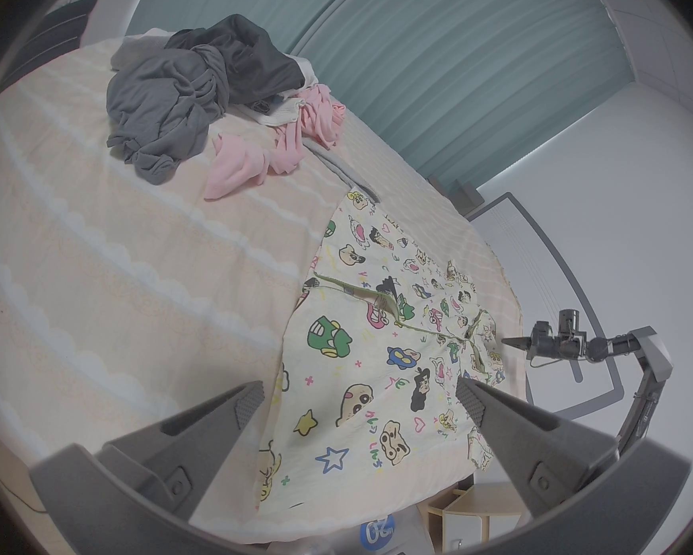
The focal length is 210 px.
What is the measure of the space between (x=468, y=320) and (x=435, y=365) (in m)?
0.224

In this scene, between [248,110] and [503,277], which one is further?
[503,277]

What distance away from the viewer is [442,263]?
1.928ft

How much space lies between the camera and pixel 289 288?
0.674 ft

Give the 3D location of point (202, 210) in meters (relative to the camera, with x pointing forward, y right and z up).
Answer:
(0.178, -0.146, 0.067)

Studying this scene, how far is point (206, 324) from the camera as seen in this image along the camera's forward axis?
13.9 centimetres

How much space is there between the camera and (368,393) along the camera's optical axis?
0.195 metres

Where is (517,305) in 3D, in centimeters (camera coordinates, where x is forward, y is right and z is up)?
(77.2, 79.5, -13.0)

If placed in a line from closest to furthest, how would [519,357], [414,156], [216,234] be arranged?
1. [216,234]
2. [519,357]
3. [414,156]

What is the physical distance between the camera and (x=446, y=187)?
64.60 inches

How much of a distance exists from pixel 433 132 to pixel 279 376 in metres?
1.694

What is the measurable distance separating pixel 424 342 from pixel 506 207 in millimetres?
1568

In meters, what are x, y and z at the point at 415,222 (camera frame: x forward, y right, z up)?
(0.595, 0.209, 0.170)

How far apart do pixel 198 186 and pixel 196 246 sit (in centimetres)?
7.8

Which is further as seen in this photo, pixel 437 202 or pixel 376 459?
pixel 437 202

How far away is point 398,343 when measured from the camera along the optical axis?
0.266 metres

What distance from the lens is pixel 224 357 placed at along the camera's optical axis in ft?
0.448

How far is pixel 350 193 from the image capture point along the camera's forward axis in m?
0.373

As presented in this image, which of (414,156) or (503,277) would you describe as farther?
(414,156)

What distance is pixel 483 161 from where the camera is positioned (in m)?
1.385

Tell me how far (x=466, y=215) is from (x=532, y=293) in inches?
33.09

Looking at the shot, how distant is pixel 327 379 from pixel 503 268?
1.275 metres

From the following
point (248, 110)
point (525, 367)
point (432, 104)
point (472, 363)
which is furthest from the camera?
point (432, 104)
